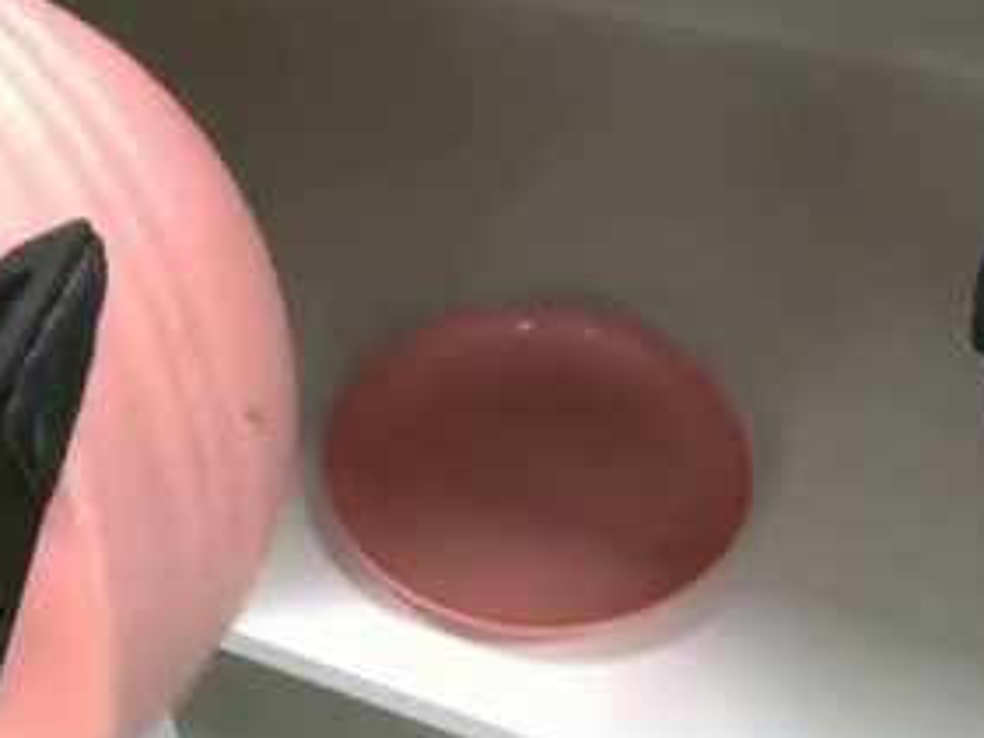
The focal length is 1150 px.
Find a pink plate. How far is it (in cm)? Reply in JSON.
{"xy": [537, 470], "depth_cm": 43.1}
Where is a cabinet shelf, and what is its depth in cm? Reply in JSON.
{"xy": [929, 673], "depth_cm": 36.6}
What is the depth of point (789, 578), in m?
0.393
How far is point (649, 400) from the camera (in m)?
0.455
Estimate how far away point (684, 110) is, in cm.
60.3
